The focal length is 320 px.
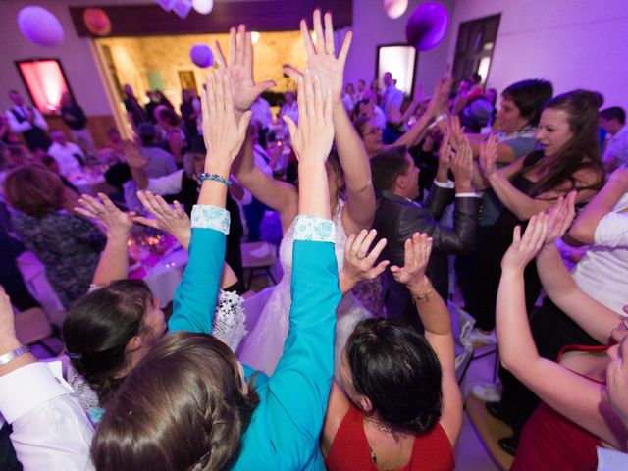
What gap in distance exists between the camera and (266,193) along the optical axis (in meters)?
1.64

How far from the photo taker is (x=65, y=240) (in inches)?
83.0

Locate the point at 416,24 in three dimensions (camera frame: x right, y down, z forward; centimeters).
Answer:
(123, -255, 382)

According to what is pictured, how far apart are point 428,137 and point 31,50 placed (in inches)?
416

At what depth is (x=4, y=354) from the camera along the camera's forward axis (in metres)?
0.62

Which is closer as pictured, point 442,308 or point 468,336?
point 442,308

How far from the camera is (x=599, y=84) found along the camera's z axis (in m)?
4.36

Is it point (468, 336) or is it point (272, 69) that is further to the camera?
point (272, 69)

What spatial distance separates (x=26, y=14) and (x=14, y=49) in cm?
467

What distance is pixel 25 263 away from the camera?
3635 mm

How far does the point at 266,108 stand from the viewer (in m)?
6.67

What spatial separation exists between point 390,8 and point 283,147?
312 cm

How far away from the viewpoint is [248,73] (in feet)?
3.73

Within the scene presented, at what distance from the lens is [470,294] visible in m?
2.68

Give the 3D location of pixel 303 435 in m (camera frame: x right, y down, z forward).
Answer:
(-0.02, 0.41, 0.65)

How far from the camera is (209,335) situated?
0.71 m

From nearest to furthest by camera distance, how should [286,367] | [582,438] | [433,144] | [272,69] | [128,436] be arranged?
[128,436] < [286,367] < [582,438] < [433,144] < [272,69]

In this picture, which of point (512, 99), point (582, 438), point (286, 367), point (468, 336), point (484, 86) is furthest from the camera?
point (484, 86)

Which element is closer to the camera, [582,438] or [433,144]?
[582,438]

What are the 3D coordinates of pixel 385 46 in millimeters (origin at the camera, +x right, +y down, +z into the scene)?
(1976, -5248, 8812)

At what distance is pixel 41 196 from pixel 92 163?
3.65 m

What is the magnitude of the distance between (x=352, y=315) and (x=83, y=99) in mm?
10425

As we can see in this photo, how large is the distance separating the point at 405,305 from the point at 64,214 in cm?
223
